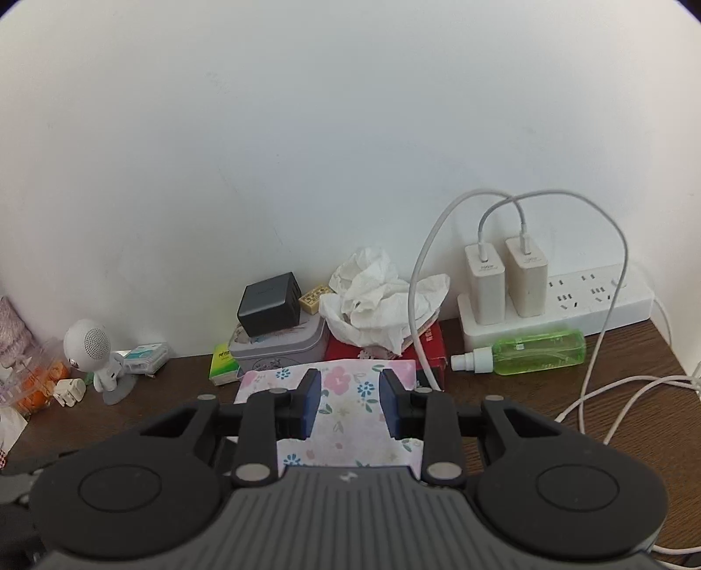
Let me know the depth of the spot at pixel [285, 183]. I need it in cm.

Roughly 28.6cm

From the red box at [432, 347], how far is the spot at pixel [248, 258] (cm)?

Roughly 21.0cm

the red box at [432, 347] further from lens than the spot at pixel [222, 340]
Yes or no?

No

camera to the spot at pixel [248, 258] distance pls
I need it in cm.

Roughly 34.0cm

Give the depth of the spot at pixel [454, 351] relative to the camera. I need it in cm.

Roughly 30.9cm

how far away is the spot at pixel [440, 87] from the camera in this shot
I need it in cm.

Roughly 21.7cm

